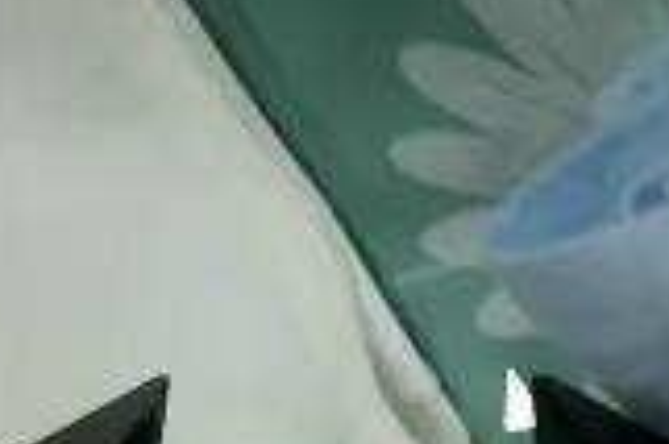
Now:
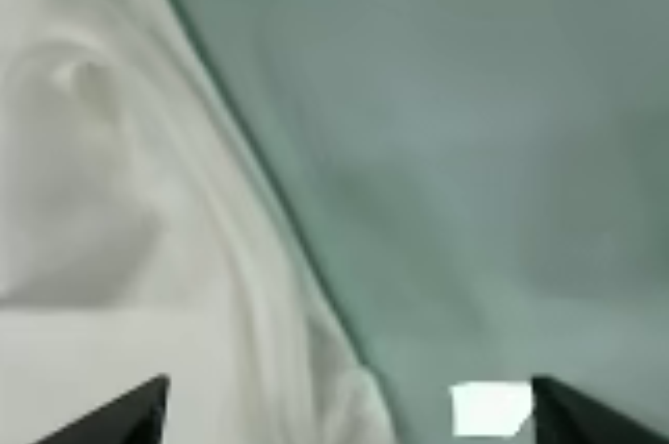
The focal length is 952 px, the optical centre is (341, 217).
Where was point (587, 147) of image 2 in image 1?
out of view
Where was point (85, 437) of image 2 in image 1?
on the gripper
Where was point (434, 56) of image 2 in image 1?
out of view
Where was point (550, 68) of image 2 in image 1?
out of view
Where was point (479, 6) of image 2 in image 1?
out of view
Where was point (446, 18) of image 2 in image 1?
out of view
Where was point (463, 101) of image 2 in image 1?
out of view
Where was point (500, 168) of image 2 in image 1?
out of view
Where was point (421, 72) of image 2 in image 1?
out of view
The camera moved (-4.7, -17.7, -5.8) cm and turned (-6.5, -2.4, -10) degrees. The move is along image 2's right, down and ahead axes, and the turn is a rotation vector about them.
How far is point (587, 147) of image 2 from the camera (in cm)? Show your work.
In image 1: out of view, so can't triangulate
Estimated depth ≈ 16.9 cm
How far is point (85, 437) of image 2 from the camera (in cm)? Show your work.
In image 1: it moves with the camera, so can't triangulate
Estimated depth ≈ 15.8 cm
